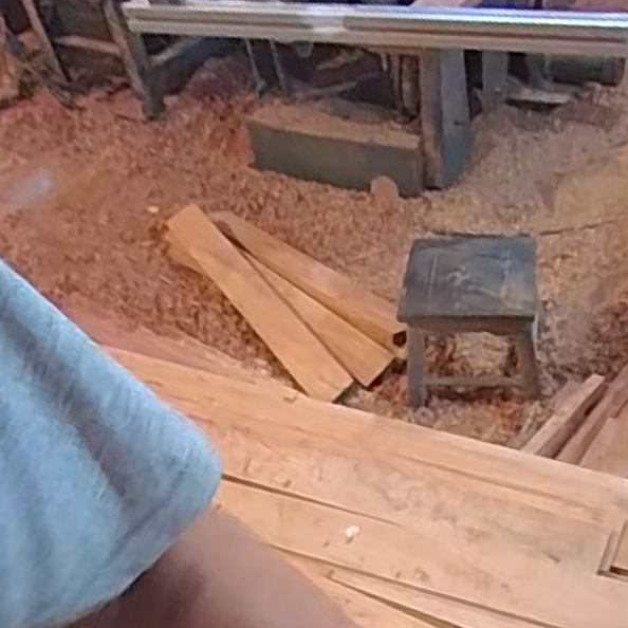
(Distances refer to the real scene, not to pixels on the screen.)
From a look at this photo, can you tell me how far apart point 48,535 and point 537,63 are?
96.62 inches

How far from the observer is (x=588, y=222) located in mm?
2278

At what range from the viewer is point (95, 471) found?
0.331m

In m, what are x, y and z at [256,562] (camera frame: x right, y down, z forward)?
(-0.026, 0.117, 0.378)

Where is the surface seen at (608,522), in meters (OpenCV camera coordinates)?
(0.519, 0.368, 1.334)

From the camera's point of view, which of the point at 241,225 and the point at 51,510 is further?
the point at 241,225

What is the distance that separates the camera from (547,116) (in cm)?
257.6

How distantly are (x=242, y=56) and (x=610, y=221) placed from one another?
1247 mm

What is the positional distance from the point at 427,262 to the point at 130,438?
149.5cm

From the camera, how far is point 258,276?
7.366ft

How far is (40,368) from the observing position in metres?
0.309

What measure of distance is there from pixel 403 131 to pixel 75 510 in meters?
2.140

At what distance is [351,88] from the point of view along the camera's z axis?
8.497 ft

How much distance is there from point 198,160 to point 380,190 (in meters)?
0.672

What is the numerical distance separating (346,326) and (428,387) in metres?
0.295

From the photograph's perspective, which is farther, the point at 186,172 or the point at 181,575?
the point at 186,172

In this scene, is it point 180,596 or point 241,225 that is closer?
point 180,596

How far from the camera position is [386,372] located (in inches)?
74.68

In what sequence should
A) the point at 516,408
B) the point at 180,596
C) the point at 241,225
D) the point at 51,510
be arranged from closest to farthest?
the point at 51,510 → the point at 180,596 → the point at 516,408 → the point at 241,225

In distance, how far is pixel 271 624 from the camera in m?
0.359

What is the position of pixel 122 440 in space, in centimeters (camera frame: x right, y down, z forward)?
(-7.2, 5.0, 32.7)

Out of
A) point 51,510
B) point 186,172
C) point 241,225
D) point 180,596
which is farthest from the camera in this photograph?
point 186,172

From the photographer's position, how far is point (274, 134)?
272.1 centimetres
